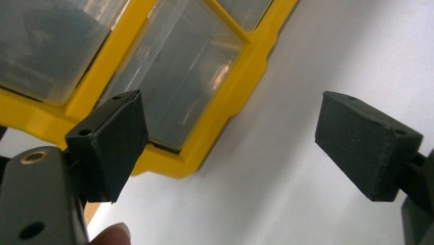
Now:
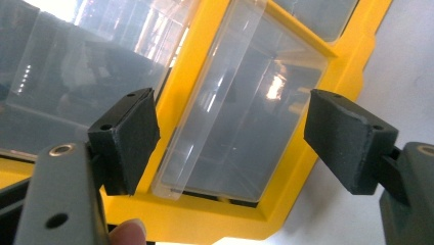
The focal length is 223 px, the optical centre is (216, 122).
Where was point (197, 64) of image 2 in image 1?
[135, 28]
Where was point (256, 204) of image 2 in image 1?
[178, 152]
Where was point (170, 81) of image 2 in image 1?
[111, 37]
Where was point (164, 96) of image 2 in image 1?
[105, 49]
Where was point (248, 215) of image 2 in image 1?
[169, 157]
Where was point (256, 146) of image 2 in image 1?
[181, 103]
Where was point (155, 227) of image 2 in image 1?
hidden
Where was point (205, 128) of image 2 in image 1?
[137, 80]
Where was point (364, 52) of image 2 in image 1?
[269, 43]
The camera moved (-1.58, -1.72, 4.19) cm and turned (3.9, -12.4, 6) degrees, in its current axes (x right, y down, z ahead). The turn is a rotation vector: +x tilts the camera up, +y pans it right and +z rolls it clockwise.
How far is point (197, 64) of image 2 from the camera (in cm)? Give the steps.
In image 1: (135, 28)
Lens distortion: small
Corrected for the turn = (135, 28) rotated by (-3.9, 12.4, -6) degrees = (180, 56)
Disparity in x = 180 - 197 = -17 px
Pixels from centre = 180 - 216 = -36 px
Depth = (focal length · move right - pixels from centre · move ahead) / disparity = (223 · (-1.58) - (-36) · 4.19) / (-17) = (-352.34 - (-150.84)) / (-17) = -201.5 / (-17) = 11.9 cm
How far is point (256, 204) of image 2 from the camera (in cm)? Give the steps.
In image 1: (178, 152)
Lens distortion: small
Corrected for the turn = (178, 152) rotated by (-3.9, 12.4, -6) degrees = (231, 169)
Disparity in y = 169 - 204 = -35 px
Pixels from centre = 169 - 122 = 47 px
Depth = (focal length · move down - pixels from centre · move ahead) / disparity = (223 · (-1.72) - 47 · 4.19) / (-35) = (-383.56 - 196.93) / (-35) = -580.49 / (-35) = 16.6 cm
